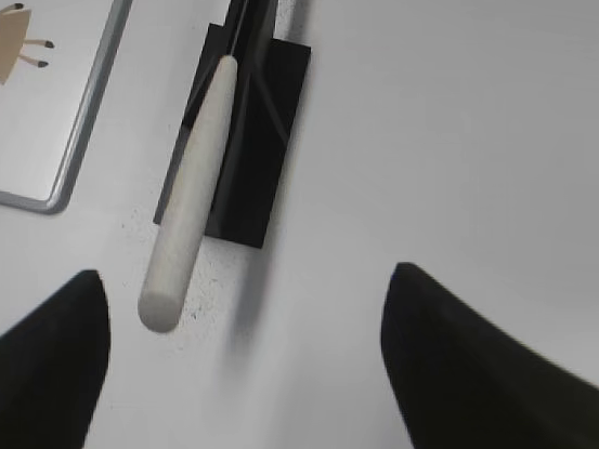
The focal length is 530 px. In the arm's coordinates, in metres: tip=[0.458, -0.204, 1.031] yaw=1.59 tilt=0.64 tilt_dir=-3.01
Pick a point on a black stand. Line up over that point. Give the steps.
Black stand: pixel (263, 159)
Where the gripper would land: (274, 312)
Offset right in the picture ≈ -0.005 m
Offset up in the picture ≈ 0.107 m
Picture right, in the arm's axes = (cos(yaw), sin(yaw)) = (cos(1.59), sin(1.59)) = (-0.019, 1.000)
Picture up, in the arm's axes = (-sin(yaw), cos(yaw)) = (-1.000, -0.019)
Move = offset right · picture right + offset up · picture up = -0.005 · (-0.019, 1.000) + 0.107 · (-1.000, -0.019) = (-0.107, -0.007) m
Target = tip + move = (0.458, -0.204) + (-0.107, -0.007) = (0.351, -0.211) m
Length of the move = √((-0.107)² + (-0.007)²) = 0.107 m
Lined up before moving (within 0.02 m)? 0.107 ≥ 0.02, so no
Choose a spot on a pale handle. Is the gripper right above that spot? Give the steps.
Pale handle: pixel (169, 274)
Where the gripper would land: (274, 312)
Offset right in the picture ≈ -0.040 m
Offset up in the picture ≈ 0.016 m
Picture right, in the arm's axes = (cos(yaw), sin(yaw)) = (cos(1.59), sin(1.59)) = (-0.019, 1.000)
Picture up, in the arm's axes = (-sin(yaw), cos(yaw)) = (-1.000, -0.019)
Move = offset right · picture right + offset up · picture up = -0.040 · (-0.019, 1.000) + 0.016 · (-1.000, -0.019) = (-0.015, -0.040) m
Target = tip + move = (0.458, -0.204) + (-0.015, -0.040) = (0.443, -0.244) m
Length of the move = √((-0.015)² + (-0.040)²) = 0.043 m
Lined up (within 0.02 m)? 0.043 ≥ 0.02, so no
